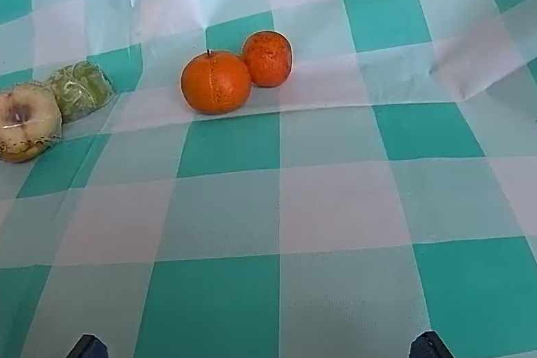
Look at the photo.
Give me the width of the fruit near 214,78, please. Answer: 44mm
